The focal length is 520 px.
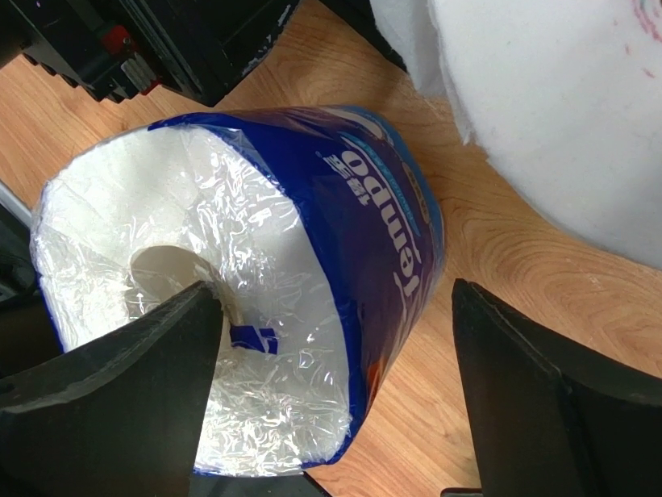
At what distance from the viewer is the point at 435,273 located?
0.202m

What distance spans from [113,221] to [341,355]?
7.2cm

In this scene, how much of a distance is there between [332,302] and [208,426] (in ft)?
0.193

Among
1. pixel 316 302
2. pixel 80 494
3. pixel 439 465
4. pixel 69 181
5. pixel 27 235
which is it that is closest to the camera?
pixel 80 494

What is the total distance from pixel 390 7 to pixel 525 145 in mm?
39

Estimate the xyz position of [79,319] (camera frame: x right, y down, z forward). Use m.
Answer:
(-0.075, 0.021, 0.156)

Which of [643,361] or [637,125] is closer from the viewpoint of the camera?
[637,125]

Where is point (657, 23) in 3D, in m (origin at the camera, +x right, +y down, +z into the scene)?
(0.052, -0.036, 0.080)

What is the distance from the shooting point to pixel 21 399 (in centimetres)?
6.9

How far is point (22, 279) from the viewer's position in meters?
0.316

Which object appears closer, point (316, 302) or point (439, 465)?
point (316, 302)

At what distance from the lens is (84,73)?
0.447ft

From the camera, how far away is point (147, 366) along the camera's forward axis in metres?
0.095

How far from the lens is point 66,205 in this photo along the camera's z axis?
0.147 meters

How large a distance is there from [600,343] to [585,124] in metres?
0.150

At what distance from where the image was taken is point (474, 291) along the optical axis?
129mm

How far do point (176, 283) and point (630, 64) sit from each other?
11.4 centimetres

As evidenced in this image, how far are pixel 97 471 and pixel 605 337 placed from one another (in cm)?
19.5

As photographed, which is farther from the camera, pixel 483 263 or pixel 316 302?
pixel 483 263

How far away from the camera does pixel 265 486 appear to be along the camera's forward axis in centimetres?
30.2

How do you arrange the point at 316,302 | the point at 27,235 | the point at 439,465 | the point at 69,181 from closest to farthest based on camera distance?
the point at 316,302
the point at 69,181
the point at 439,465
the point at 27,235

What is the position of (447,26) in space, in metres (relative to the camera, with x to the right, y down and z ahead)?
(0.021, -0.040, 0.092)

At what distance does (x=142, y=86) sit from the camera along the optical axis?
5.73 inches
